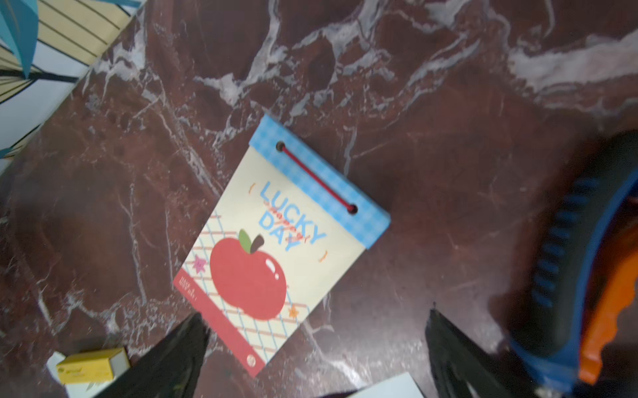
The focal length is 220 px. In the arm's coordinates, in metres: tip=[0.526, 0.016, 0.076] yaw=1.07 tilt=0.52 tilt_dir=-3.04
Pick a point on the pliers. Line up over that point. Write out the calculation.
Pliers: at (559, 275)
Spot straight below the gripper: (335, 284)
Gap right in the image: about 0.102 m
Gap up in the image: about 0.017 m
Image right, in the arm's axes = (cos(yaw), sin(yaw)) = (cos(1.07), sin(1.07)) = (0.480, 0.877)
Image up, in the arm's axes = (-sin(yaw), cos(yaw)) = (-0.877, 0.480)
Move = gap right * image right + gap up * image up = 0.102 * (0.480, 0.877) + 0.017 * (-0.877, 0.480) = (0.034, 0.098) m
Goal = tip + move = (0.526, 0.016) + (0.034, 0.098) = (0.560, 0.114) m
Distance to move = sqrt(0.034^2 + 0.098^2) = 0.104 m
Already lined up (within 0.02 m)? 0.104 >= 0.02, so no
